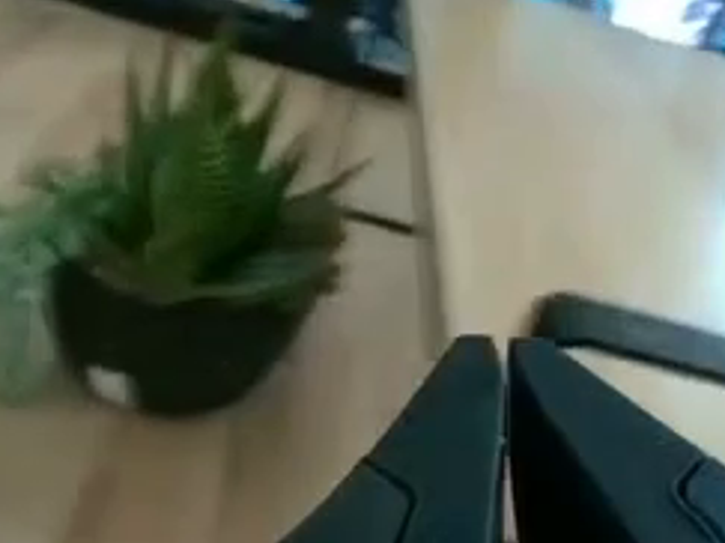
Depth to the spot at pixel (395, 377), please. Close to 418 mm.
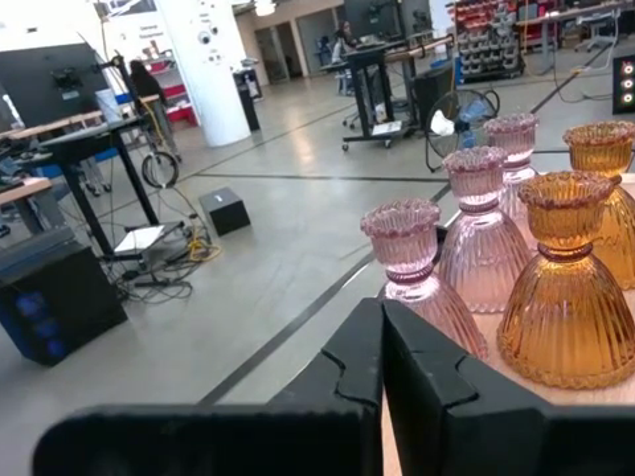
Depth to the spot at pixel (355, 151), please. Close to 4111 mm.
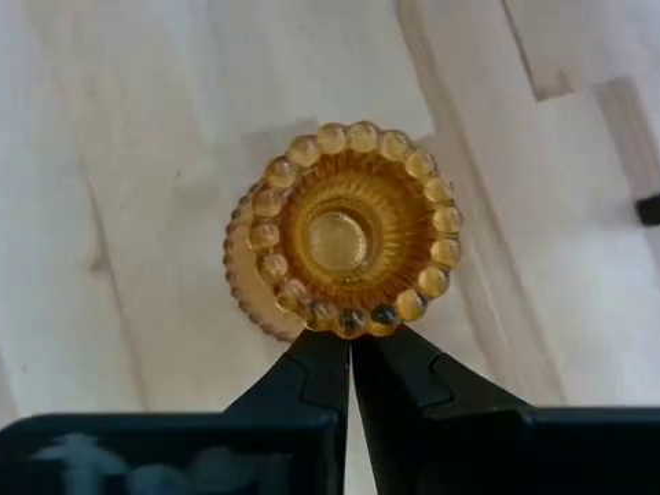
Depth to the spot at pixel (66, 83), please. Close to 162 mm.
